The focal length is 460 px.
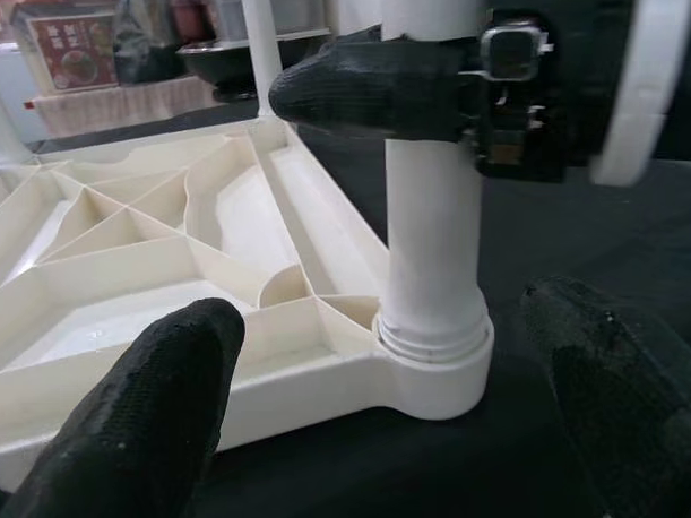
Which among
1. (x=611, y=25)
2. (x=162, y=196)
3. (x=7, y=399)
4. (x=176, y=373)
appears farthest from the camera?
(x=162, y=196)

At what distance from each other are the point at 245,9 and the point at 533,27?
1.678ft

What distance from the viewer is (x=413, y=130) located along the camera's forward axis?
0.443ft

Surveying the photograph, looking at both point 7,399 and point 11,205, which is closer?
point 7,399

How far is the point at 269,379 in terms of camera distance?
199mm

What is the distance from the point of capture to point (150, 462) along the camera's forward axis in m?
0.06

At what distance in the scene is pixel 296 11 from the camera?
3.334 ft

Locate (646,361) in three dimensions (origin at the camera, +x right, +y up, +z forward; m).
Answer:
(0.042, -0.014, 0.063)

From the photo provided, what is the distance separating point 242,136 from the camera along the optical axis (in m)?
0.55

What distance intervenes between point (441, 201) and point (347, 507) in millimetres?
121

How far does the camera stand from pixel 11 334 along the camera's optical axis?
0.914 feet

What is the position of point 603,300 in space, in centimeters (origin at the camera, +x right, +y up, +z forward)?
(4.4, -0.7, 7.7)

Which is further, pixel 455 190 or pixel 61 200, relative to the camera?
pixel 61 200

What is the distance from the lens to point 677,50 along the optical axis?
0.10 m

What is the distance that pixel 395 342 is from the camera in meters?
0.21

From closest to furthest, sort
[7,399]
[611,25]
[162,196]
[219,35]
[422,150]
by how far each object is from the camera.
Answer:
[611,25] < [422,150] < [7,399] < [162,196] < [219,35]

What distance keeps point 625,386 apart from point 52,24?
54.77 inches

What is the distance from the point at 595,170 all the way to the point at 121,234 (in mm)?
350

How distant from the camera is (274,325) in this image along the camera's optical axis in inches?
8.79

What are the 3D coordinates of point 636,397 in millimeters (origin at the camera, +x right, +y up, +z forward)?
(41, -20, 64)

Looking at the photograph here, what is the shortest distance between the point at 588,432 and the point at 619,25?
90 mm

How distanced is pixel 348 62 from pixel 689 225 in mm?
330

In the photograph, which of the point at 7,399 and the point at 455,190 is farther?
the point at 7,399
